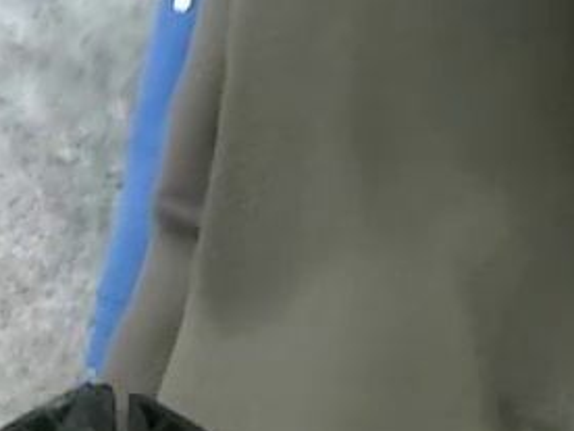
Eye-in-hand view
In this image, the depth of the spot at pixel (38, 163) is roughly 199mm.
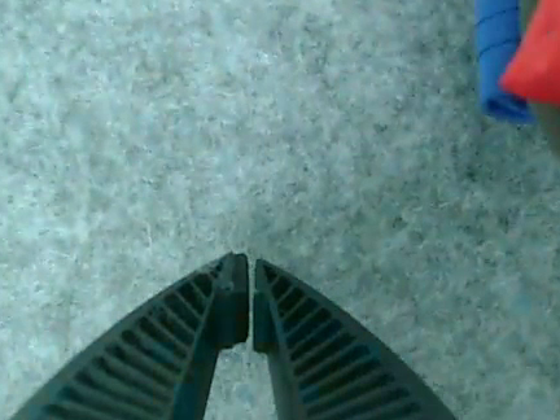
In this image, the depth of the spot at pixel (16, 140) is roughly 144mm.
